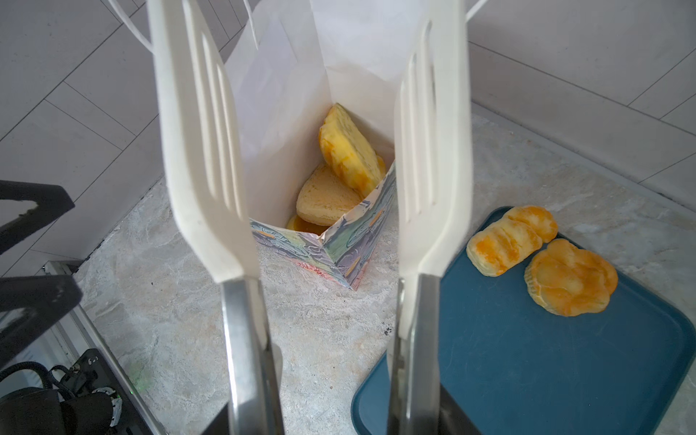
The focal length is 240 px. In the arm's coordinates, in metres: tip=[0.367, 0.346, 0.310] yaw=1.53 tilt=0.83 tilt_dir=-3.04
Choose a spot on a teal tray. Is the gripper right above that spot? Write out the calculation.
Teal tray: pixel (527, 358)
Spot straight below the gripper: (363, 341)
Gap right in the image ≈ 0.216 m
Gap up in the image ≈ -0.019 m
Image right, in the arm's axes = (cos(yaw), sin(yaw)) = (cos(1.53), sin(1.53)) = (0.041, 0.999)
Image up, in the arm's axes = (-sin(yaw), cos(yaw)) = (-0.999, 0.041)
Move = gap right × image right + gap up × image up = 0.216 × (0.041, 0.999) + (-0.019) × (-0.999, 0.041) = (0.028, 0.215) m
Goal = tip + move = (0.367, 0.346) + (0.028, 0.215) = (0.395, 0.561) m
Distance to move = √(0.028² + 0.215²) = 0.217 m
Lined up (within 0.02 m)? 0.217 ≥ 0.02, so no
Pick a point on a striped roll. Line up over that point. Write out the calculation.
Striped roll: pixel (508, 241)
Spot straight below the gripper: (363, 341)
Gap right in the image ≈ 0.199 m
Gap up in the image ≈ 0.115 m
Image right, in the arm's axes = (cos(yaw), sin(yaw)) = (cos(1.53), sin(1.53)) = (0.041, 0.999)
Image up, in the arm's axes = (-sin(yaw), cos(yaw)) = (-0.999, 0.041)
Move = gap right × image right + gap up × image up = 0.199 × (0.041, 0.999) + 0.115 × (-0.999, 0.041) = (-0.107, 0.204) m
Goal = tip + move = (0.367, 0.346) + (-0.107, 0.204) = (0.260, 0.550) m
Distance to move = √((-0.107)² + 0.204²) = 0.230 m
Lined up before the move (within 0.02 m)? 0.230 ≥ 0.02, so no
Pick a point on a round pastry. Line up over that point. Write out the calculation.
Round pastry: pixel (570, 278)
Spot straight below the gripper: (363, 341)
Gap right in the image ≈ 0.256 m
Gap up in the image ≈ 0.068 m
Image right, in the arm's axes = (cos(yaw), sin(yaw)) = (cos(1.53), sin(1.53)) = (0.041, 0.999)
Image up, in the arm's axes = (-sin(yaw), cos(yaw)) = (-0.999, 0.041)
Move = gap right × image right + gap up × image up = 0.256 × (0.041, 0.999) + 0.068 × (-0.999, 0.041) = (-0.057, 0.259) m
Goal = tip + move = (0.367, 0.346) + (-0.057, 0.259) = (0.310, 0.605) m
Distance to move = √((-0.057)² + 0.259²) = 0.265 m
Lined up before the move (within 0.02 m)? 0.265 ≥ 0.02, so no
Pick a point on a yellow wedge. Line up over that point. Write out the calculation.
Yellow wedge: pixel (350, 150)
Spot straight below the gripper: (363, 341)
Gap right in the image ≈ -0.001 m
Gap up in the image ≈ 0.209 m
Image right, in the arm's axes = (cos(yaw), sin(yaw)) = (cos(1.53), sin(1.53)) = (0.041, 0.999)
Image up, in the arm's axes = (-sin(yaw), cos(yaw)) = (-0.999, 0.041)
Move = gap right × image right + gap up × image up = -0.001 × (0.041, 0.999) + 0.209 × (-0.999, 0.041) = (-0.209, 0.008) m
Goal = tip + move = (0.367, 0.346) + (-0.209, 0.008) = (0.158, 0.354) m
Distance to move = √((-0.209)² + 0.008²) = 0.209 m
Lined up before the move (within 0.02 m)? 0.209 ≥ 0.02, so no
